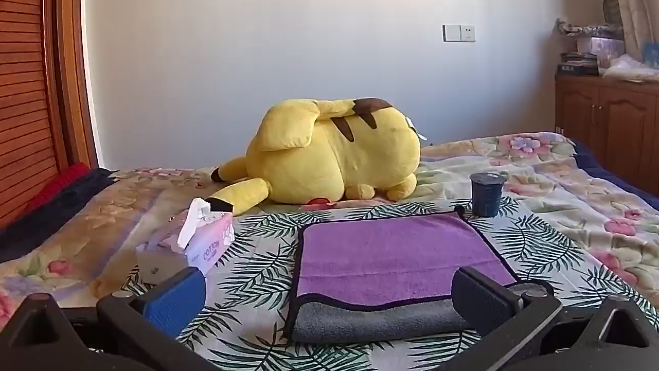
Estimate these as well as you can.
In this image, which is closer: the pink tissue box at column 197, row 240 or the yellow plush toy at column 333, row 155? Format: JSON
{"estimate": "pink tissue box"}
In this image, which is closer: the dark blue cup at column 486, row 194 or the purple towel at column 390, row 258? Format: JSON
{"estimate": "purple towel"}
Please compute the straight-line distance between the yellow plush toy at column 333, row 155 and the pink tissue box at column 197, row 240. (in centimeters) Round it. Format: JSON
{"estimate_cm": 39}
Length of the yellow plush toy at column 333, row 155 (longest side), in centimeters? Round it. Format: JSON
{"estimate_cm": 37}
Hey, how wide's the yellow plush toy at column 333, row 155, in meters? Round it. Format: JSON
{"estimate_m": 0.22}
